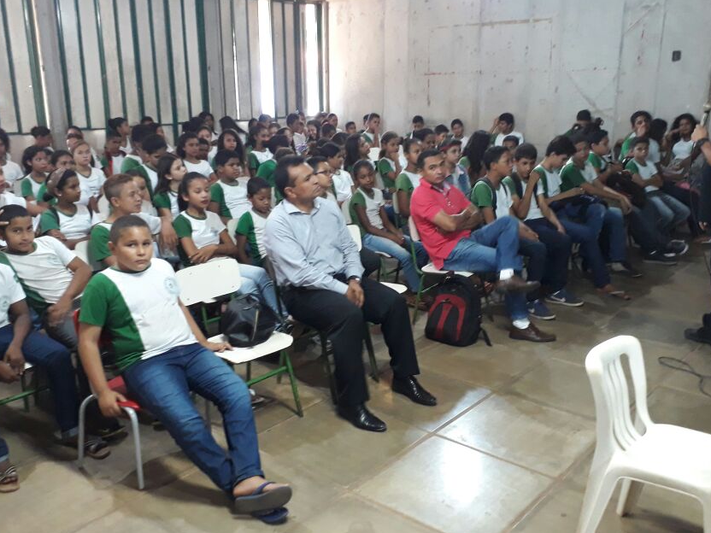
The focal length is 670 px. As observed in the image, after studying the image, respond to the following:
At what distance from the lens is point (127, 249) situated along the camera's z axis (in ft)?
8.79

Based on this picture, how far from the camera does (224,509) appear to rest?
2.57 meters

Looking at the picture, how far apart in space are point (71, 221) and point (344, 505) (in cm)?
246

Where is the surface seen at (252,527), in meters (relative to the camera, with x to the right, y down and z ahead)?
(-0.38, 0.97, 2.47)

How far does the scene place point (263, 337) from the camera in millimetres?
3102

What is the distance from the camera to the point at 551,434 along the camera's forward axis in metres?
3.13

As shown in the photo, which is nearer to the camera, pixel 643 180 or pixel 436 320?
pixel 436 320

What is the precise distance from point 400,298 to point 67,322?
1.64m

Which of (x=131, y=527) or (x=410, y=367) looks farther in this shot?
(x=410, y=367)

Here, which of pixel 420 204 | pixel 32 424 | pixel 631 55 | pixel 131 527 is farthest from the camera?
pixel 631 55

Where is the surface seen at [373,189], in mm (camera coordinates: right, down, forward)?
(142, -599, 5202)

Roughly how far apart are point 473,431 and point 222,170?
8.58 ft

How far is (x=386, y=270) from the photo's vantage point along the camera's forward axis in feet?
19.0

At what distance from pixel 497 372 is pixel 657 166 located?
4.05 m

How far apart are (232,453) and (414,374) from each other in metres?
1.21

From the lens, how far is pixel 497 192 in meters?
4.69

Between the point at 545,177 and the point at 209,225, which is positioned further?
the point at 545,177

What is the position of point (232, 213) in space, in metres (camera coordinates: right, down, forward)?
(-0.87, -0.37, 4.71)

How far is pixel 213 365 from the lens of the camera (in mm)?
2741

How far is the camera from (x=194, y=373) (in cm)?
271

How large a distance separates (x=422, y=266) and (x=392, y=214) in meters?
1.10

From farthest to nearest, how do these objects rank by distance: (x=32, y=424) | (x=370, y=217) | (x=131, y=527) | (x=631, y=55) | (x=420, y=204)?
(x=631, y=55)
(x=370, y=217)
(x=420, y=204)
(x=32, y=424)
(x=131, y=527)

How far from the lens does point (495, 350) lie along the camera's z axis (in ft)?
13.6
